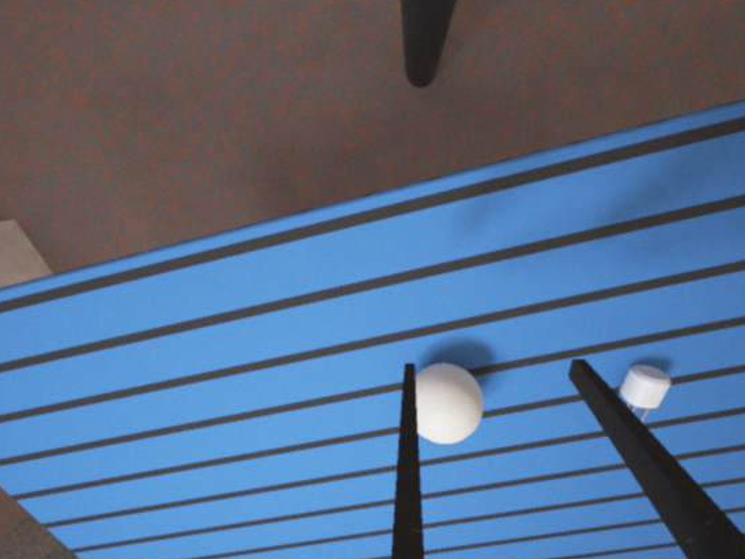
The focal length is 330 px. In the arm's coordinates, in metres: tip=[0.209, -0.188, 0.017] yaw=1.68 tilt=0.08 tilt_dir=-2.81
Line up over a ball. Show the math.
Ball: pixel (447, 403)
Spot straight below the gripper: (463, 296)
Offset right in the image ≈ -0.018 m
Offset up in the image ≈ -0.064 m
Image right, in the arm's axes = (cos(yaw), sin(yaw)) = (cos(1.68), sin(1.68)) = (-0.109, 0.994)
Image up, in the arm's axes = (-sin(yaw), cos(yaw)) = (-0.994, -0.109)
Move = offset right * image right + offset up * image up = -0.018 * (-0.109, 0.994) + (-0.064) * (-0.994, -0.109) = (0.066, -0.011) m
New position = tip + move = (0.209, -0.188) + (0.066, -0.011) = (0.275, -0.199) m
Distance to move = sqrt(0.066^2 + (-0.011)^2) = 0.067 m
Lined up before the move (within 0.02 m)? 0.067 >= 0.02, so no
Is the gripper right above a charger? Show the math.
Charger: pixel (645, 388)
Spot straight below the gripper: (463, 296)
Offset right in the image ≈ 0.158 m
Offset up in the image ≈ -0.080 m
Image right, in the arm's axes = (cos(yaw), sin(yaw)) = (cos(1.68), sin(1.68)) = (-0.109, 0.994)
Image up, in the arm's axes = (-sin(yaw), cos(yaw)) = (-0.994, -0.109)
Move = offset right * image right + offset up * image up = 0.158 * (-0.109, 0.994) + (-0.080) * (-0.994, -0.109) = (0.062, 0.166) m
New position = tip + move = (0.209, -0.188) + (0.062, 0.166) = (0.271, -0.022) m
Distance to move = sqrt(0.062^2 + 0.166^2) = 0.177 m
Lined up (within 0.02 m)? 0.177 >= 0.02, so no
